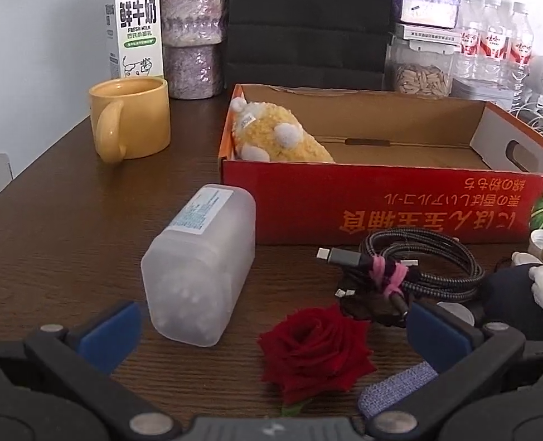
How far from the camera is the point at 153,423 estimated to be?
0.06m

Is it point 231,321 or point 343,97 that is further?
point 343,97

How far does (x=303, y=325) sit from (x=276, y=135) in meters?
0.15

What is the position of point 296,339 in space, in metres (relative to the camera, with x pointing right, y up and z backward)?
(0.013, -0.060, -0.206)

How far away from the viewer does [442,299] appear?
229 millimetres

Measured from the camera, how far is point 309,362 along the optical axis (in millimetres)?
194

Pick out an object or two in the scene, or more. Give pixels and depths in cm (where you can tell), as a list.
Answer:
- coiled braided cable (414, 274)
- yellow plush toy (277, 137): 30.9 cm
- red cardboard box (388, 212): 30.4 cm
- translucent plastic bottle (198, 267): 20.4 cm
- yellow mug (132, 122): 43.6 cm

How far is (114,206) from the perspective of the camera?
37.0 centimetres

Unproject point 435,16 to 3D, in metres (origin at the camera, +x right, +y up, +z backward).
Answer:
(0.257, 0.316, -0.560)

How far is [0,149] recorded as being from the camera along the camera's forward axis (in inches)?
33.34

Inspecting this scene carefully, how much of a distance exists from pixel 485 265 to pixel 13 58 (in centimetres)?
93.6

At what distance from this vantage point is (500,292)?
22.9 centimetres

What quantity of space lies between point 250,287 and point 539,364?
0.714ft

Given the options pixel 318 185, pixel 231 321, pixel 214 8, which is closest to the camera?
pixel 231 321

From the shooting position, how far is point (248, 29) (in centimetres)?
61.3

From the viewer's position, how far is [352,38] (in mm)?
605

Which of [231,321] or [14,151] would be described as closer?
[231,321]

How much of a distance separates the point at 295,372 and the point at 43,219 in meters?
0.28
